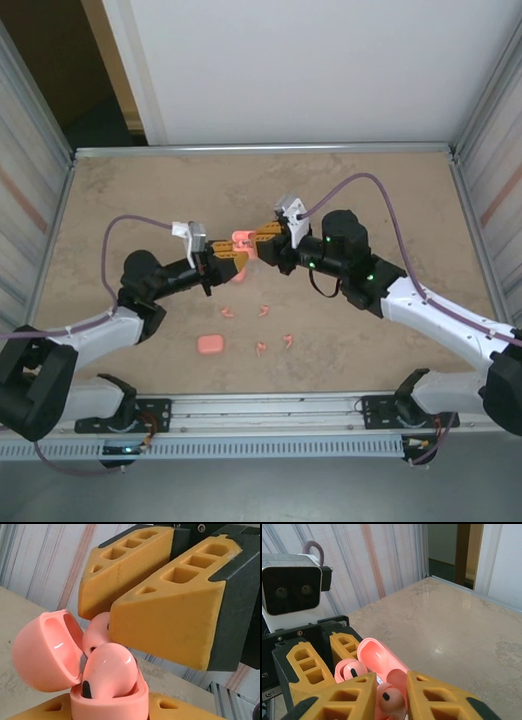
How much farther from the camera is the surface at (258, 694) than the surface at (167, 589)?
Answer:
26.6in
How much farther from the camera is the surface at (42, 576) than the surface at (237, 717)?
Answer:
5.7in
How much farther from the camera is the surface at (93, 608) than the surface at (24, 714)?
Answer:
1.7in
